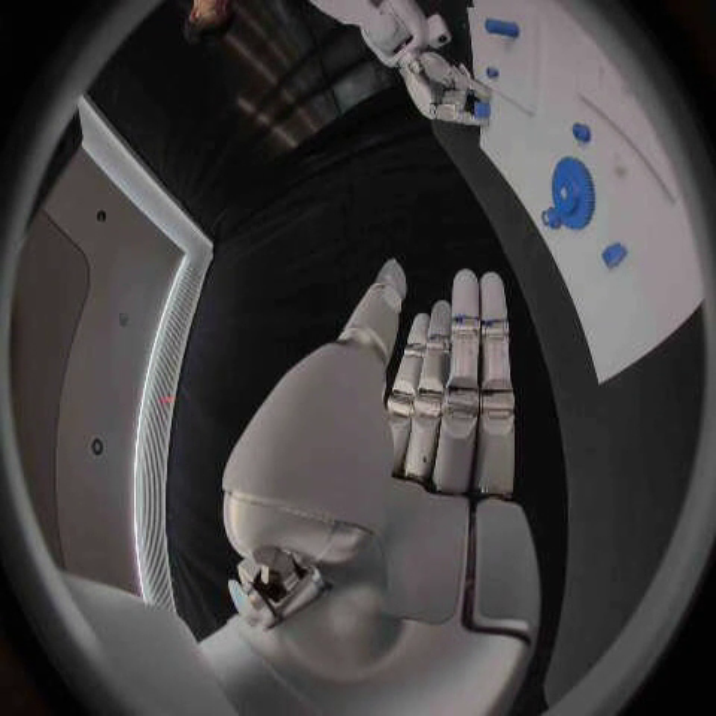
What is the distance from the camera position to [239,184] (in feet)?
3.376

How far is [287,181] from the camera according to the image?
112.8 cm

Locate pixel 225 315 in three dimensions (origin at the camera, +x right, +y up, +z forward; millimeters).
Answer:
(-744, 190, 952)

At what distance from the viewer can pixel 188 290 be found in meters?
1.069

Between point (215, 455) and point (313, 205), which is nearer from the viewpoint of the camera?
point (215, 455)

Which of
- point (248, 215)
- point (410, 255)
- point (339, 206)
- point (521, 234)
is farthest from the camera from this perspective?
point (248, 215)

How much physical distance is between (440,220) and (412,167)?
1.235 feet

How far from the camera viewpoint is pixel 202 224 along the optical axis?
1.127 m

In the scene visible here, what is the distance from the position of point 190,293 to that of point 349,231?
1174 mm

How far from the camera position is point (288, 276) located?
86.8cm

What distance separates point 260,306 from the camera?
87.5cm

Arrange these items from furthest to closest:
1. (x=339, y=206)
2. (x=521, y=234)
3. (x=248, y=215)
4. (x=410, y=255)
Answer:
(x=248, y=215) → (x=339, y=206) → (x=410, y=255) → (x=521, y=234)

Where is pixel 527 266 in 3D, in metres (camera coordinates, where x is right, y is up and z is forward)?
(0.276, 0.124, 0.258)

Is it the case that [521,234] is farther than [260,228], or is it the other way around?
[260,228]

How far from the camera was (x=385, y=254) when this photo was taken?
0.739 m

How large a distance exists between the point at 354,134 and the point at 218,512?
185.3cm

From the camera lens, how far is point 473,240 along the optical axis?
64.3cm

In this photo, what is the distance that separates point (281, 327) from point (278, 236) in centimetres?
50.7

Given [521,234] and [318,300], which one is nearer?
[521,234]

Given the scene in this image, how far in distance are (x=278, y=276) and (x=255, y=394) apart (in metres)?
0.456

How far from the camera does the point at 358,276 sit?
2.451 ft

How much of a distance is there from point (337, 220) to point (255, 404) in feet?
2.482

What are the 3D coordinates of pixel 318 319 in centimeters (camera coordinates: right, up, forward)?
(-16.4, 11.7, 74.7)
